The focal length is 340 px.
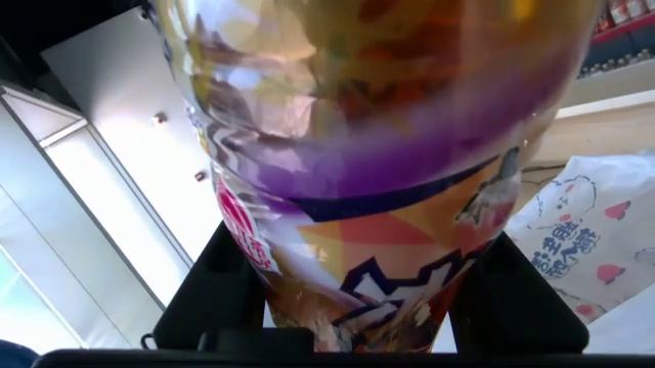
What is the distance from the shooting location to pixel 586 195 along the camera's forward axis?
437 mm

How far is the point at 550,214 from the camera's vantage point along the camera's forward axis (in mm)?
461

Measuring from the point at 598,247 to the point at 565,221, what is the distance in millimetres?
63

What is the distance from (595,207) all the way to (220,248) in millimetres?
536

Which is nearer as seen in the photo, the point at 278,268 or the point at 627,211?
the point at 278,268

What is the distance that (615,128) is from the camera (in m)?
0.60

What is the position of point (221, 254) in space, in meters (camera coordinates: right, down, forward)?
(-0.028, 0.019, 0.089)

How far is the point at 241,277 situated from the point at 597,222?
566 millimetres

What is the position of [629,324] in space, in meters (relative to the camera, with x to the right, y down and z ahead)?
(0.242, 0.112, 0.265)

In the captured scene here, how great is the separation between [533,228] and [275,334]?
52.5 centimetres

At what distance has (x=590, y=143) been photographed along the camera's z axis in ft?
2.20

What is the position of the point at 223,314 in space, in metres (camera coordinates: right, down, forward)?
(-0.022, 0.028, 0.072)

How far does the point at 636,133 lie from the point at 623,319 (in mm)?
479

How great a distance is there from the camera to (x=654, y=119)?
541 millimetres

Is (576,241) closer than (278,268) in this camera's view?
No

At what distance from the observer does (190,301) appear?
7.5cm

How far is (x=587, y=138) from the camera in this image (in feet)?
2.19

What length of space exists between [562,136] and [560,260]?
353 millimetres

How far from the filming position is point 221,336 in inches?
2.45

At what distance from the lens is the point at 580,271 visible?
1.491 feet
